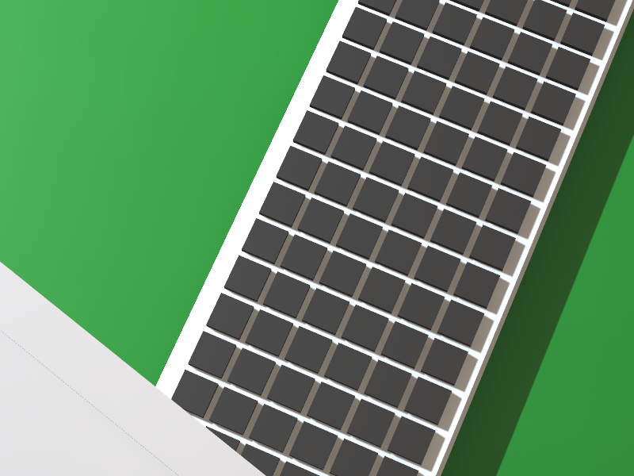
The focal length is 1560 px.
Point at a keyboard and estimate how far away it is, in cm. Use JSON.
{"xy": [390, 232], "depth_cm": 70.3}
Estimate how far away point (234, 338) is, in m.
0.692
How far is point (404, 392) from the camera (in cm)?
68.4
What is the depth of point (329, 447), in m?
0.675
